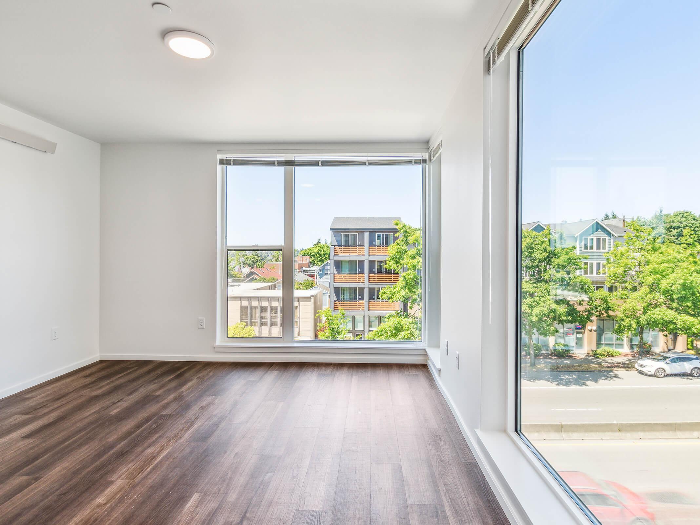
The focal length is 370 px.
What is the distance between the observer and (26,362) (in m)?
3.40

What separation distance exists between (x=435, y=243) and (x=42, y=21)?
3.41 m

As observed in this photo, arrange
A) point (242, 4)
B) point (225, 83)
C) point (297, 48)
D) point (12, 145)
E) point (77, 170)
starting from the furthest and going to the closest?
point (77, 170) → point (12, 145) → point (225, 83) → point (297, 48) → point (242, 4)

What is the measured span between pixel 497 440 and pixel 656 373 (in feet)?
3.86

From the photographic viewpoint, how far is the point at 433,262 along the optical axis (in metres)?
4.03

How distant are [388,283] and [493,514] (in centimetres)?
275

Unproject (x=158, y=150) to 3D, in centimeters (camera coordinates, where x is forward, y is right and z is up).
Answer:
(424, -216, 127)

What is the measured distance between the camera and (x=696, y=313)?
0.91m

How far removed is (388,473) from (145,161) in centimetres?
407

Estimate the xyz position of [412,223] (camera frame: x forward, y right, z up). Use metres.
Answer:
(4.23, 0.72, 0.45)

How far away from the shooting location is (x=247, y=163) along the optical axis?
14.1 feet

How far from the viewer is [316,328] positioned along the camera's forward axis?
4.33 meters

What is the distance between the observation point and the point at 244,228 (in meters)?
4.36

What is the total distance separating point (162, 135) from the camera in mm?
3947

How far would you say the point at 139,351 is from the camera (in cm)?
430

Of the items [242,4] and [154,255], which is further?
[154,255]

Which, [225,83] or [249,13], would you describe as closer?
[249,13]

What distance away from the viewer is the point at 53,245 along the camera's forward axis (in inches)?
145

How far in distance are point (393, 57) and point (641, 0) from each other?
1.51 meters

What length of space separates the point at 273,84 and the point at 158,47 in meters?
0.76

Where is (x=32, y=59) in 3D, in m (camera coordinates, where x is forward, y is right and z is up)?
(2.43, -2.04, 1.31)

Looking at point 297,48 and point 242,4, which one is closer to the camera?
point 242,4

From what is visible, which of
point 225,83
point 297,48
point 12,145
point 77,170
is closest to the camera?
point 297,48
